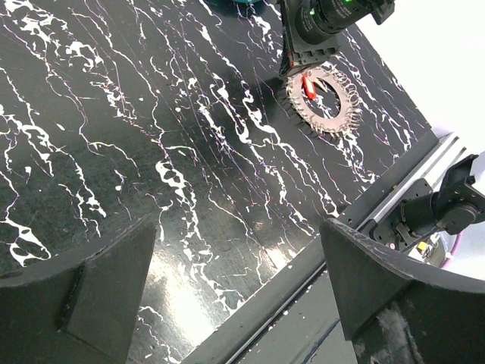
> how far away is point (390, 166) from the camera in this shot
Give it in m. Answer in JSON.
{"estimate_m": 0.550}
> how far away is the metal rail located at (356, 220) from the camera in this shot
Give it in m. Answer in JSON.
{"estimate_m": 0.483}
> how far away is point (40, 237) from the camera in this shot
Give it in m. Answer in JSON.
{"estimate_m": 0.292}
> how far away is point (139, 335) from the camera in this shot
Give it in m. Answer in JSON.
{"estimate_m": 0.299}
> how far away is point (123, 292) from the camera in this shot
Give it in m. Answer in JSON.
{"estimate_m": 0.111}
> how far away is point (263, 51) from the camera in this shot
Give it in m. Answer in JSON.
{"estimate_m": 0.509}
